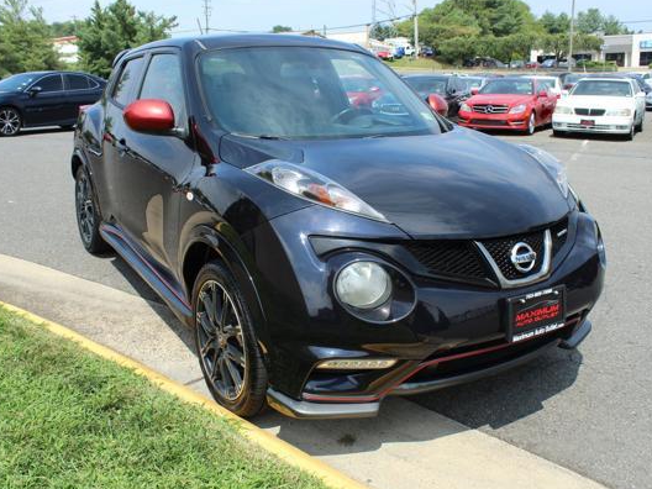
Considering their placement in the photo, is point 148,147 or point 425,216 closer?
point 425,216

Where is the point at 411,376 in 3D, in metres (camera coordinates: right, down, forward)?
(0.35, 0.53, 2.79)

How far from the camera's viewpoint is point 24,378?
337 cm

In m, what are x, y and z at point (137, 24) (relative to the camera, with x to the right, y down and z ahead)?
(-15.01, -17.57, 55.09)

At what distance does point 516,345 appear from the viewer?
9.91 feet

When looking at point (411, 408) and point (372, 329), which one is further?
point (411, 408)

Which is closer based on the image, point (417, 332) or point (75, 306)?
point (417, 332)

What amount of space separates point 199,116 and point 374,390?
1712 millimetres

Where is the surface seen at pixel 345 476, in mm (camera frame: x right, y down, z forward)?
(77, 933, 2783)

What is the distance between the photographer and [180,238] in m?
3.48

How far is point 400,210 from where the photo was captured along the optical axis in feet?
9.34

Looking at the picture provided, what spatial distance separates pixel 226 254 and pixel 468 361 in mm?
1130

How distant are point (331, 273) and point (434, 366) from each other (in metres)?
0.60

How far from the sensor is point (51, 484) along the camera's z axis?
2549 mm

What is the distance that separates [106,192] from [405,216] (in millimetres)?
2874

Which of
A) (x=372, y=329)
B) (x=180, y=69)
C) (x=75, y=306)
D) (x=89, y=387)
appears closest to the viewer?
(x=372, y=329)

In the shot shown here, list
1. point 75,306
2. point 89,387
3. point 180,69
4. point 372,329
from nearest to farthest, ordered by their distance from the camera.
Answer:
point 372,329 < point 89,387 < point 180,69 < point 75,306

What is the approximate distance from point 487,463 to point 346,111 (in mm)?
2052

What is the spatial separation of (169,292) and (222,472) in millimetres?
1465

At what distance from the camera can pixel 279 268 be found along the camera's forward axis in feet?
8.94

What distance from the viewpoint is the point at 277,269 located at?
8.96 feet

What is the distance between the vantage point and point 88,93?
59.2 ft

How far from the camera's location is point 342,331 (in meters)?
2.65
